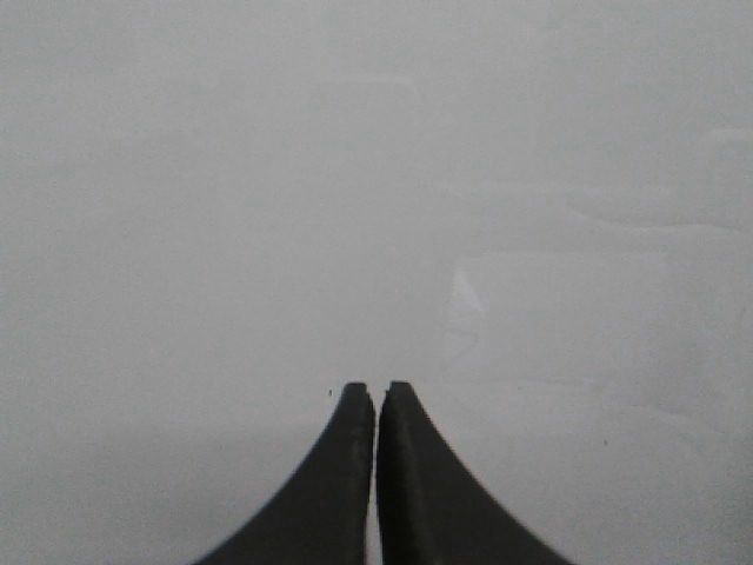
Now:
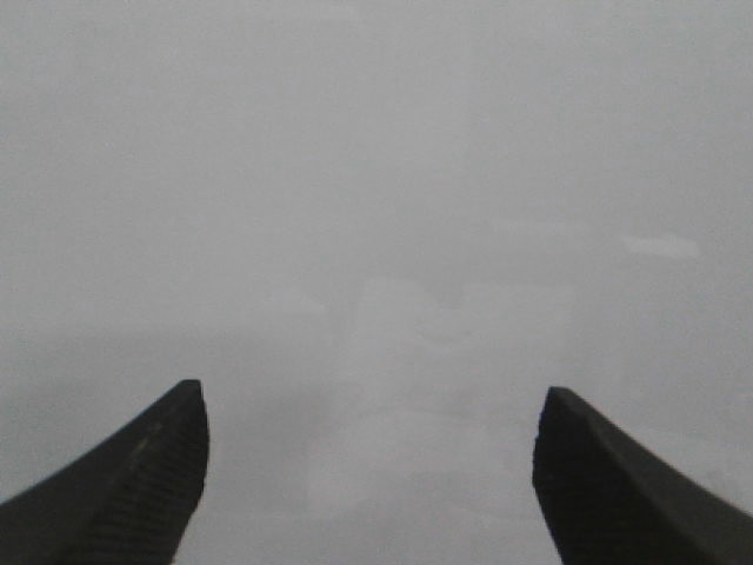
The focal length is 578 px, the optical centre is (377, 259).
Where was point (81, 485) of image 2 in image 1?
on the gripper
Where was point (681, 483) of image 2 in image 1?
on the gripper
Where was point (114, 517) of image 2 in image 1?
on the gripper
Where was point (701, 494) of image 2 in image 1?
on the gripper
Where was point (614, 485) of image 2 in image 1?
on the gripper
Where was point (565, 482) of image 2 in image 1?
on the gripper
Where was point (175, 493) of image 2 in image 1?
on the gripper
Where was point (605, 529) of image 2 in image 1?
on the gripper
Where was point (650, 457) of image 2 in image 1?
on the gripper
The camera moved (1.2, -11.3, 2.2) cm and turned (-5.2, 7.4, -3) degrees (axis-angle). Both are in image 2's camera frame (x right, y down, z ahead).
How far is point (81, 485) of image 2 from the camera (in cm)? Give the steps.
Same point in image 1: it moves with the camera, so can't triangulate
Depth by eye ≈ 7.5 cm
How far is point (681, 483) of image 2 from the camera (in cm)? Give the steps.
Same point in image 1: it moves with the camera, so can't triangulate
Depth by eye ≈ 8.1 cm
